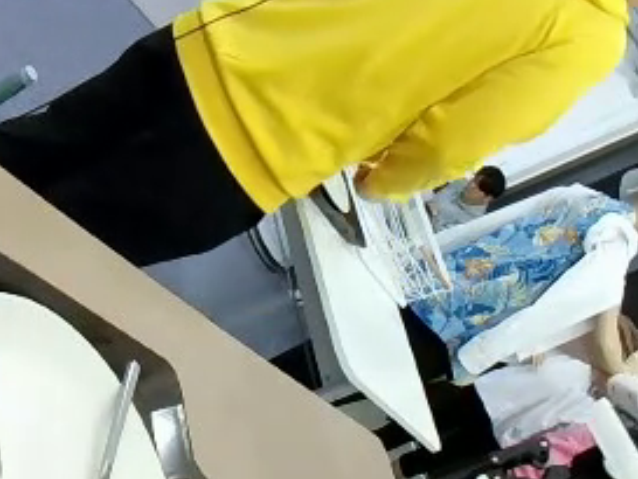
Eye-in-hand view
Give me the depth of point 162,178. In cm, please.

120.0 cm

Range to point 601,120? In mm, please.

4246 mm

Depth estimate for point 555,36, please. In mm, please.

1085 mm

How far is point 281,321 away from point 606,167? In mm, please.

1927 mm

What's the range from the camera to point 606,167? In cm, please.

419.3 cm

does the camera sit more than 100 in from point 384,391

No

